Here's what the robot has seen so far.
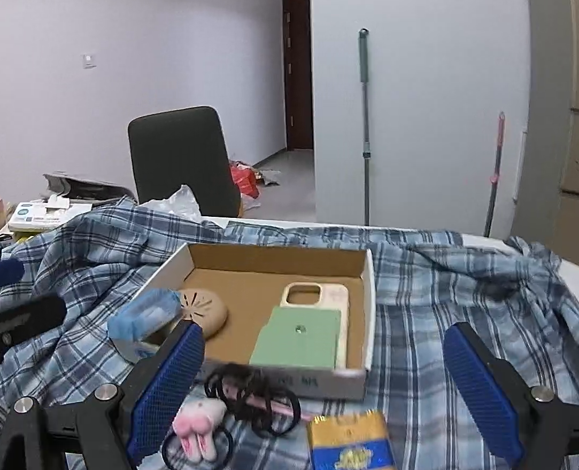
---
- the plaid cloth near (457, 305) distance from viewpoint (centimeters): 33.0
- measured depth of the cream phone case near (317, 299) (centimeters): 36.0
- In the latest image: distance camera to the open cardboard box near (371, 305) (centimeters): 28.7
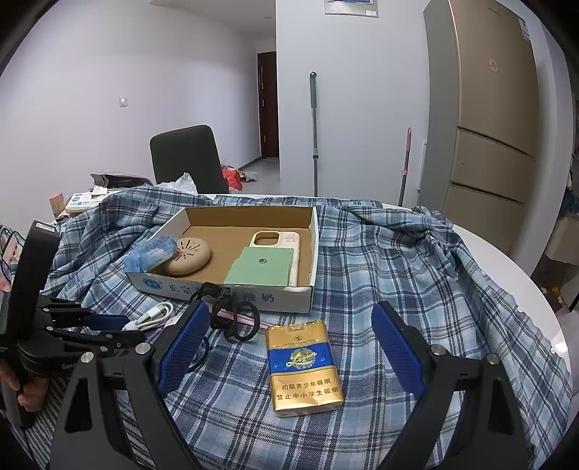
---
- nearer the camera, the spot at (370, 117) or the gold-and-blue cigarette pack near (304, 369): gold-and-blue cigarette pack near (304, 369)
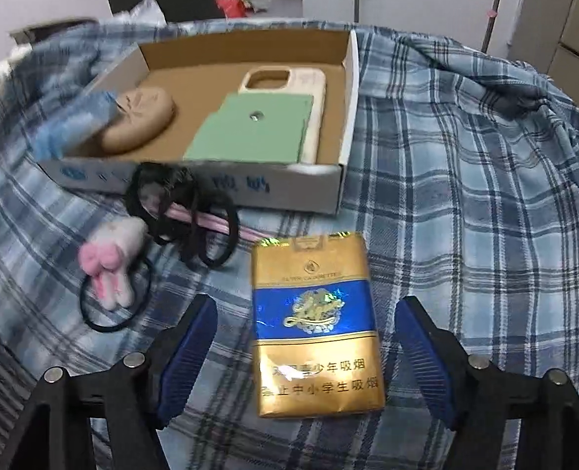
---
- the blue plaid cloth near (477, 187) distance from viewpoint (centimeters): 18.2
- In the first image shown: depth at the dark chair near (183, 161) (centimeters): 112.9
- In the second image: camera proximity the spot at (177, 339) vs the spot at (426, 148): spot at (177, 339)
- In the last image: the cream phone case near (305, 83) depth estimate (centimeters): 22.7
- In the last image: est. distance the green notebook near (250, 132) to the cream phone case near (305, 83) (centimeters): 8.1
